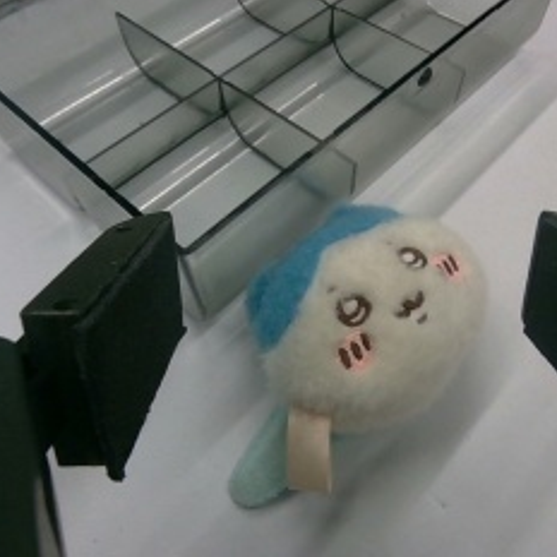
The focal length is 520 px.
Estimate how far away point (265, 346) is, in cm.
12.4
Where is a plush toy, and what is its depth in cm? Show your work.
Location: (363, 308)
Opposite edges: (263, 271), (393, 423)
Size in pixels = √((393 - 263)² + (423 - 271)²) = 200 px
Actual size ≈ 4.9 cm
Distance from the camera = focal length × actual size / size in pixels = 520 × 4.9 / 200 = 12.7 cm
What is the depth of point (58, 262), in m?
0.167
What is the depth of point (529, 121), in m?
0.203
